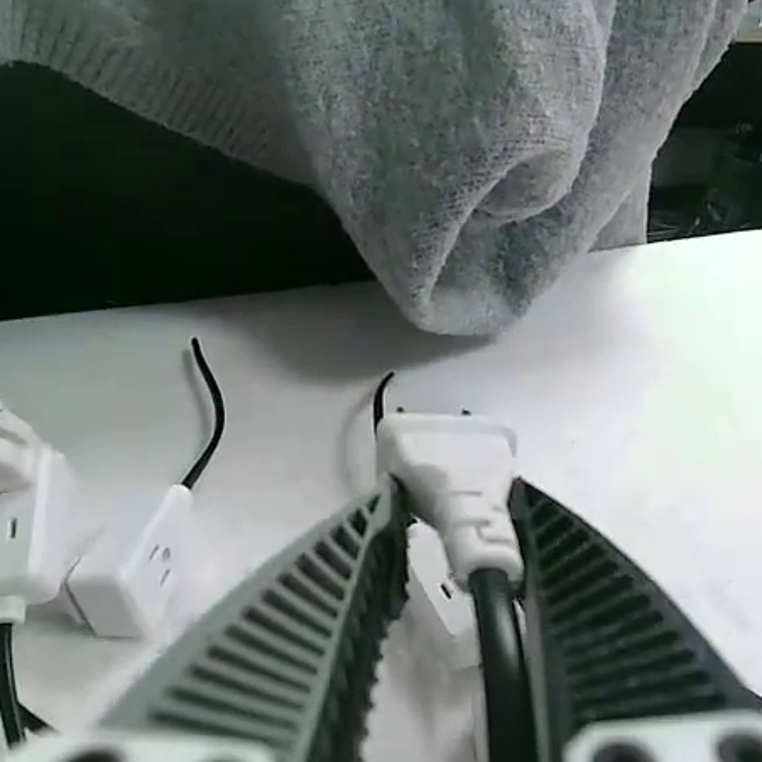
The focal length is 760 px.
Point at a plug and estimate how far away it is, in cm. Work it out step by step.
Position in the image: (120, 585)
Edge pixels: (88, 625), (191, 509)
Size in the image = √((191 − 88)² + (625 − 509)²) = 155 px
Physical size ≈ 5.1 cm
Distance from the camera = focal length × physical size ÷ size in the image = 760 × 5.1 ÷ 155 = 25.0 cm
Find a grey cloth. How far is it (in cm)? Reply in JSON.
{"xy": [477, 103], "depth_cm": 33.1}
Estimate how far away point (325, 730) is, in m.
0.081
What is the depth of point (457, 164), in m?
0.336
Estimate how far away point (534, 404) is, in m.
0.387
